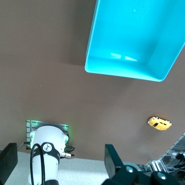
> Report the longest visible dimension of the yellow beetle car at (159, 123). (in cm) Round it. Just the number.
10
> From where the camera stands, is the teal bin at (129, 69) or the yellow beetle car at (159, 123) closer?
teal bin
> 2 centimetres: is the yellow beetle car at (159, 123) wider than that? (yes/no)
Yes.
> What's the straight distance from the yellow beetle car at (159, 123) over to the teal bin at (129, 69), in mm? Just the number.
345
